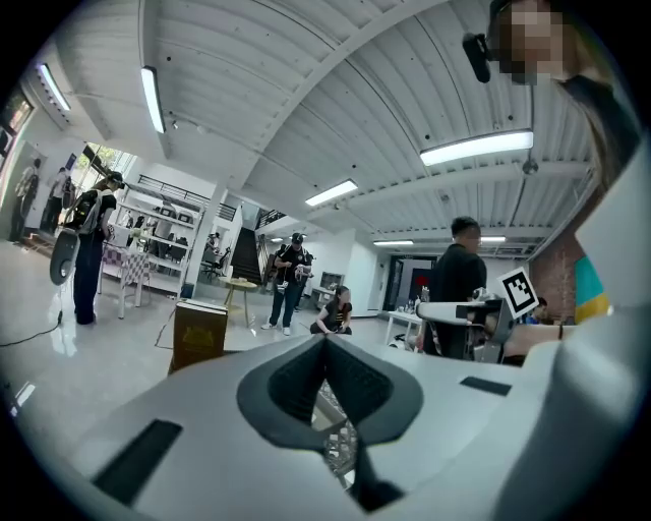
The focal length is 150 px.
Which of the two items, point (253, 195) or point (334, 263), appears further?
point (334, 263)

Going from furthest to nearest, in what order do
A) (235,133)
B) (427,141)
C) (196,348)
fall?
(235,133) → (427,141) → (196,348)

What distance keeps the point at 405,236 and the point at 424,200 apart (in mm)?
1667

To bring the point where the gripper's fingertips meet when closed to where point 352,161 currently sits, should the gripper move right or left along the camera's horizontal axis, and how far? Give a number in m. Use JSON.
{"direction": "right", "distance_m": 0.427}

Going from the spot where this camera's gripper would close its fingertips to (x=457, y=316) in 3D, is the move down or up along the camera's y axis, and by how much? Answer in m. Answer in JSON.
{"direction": "down", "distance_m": 0.027}

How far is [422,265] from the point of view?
17.163 feet

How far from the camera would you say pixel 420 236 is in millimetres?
3764

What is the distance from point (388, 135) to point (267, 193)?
308.0 centimetres

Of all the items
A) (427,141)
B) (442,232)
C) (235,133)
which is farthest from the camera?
(442,232)

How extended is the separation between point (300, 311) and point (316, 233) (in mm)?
2799

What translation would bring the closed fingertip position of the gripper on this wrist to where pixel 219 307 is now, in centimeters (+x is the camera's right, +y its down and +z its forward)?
(-34.7, 10.2, 31.8)

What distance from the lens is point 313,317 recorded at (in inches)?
146.77

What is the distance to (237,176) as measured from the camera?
2.94m

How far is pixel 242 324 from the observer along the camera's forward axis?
2277mm

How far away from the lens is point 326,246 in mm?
5068

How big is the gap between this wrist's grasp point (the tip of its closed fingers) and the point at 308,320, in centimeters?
363.7

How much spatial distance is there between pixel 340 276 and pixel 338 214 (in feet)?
5.80

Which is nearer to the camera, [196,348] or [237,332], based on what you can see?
[196,348]

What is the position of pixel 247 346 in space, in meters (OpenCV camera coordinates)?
(-0.963, 1.095, 1.669)

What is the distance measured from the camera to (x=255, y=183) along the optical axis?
3.22 meters

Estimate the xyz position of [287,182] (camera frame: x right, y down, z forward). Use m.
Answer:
(-0.784, -1.646, 3.023)

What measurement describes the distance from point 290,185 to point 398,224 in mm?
2869

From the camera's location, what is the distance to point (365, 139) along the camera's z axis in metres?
1.67

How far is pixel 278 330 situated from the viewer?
8.121ft

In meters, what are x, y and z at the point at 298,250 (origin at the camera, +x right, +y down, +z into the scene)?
(-0.394, -0.138, 2.331)

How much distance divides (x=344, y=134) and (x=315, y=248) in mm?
3905

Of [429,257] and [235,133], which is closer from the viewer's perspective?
[235,133]
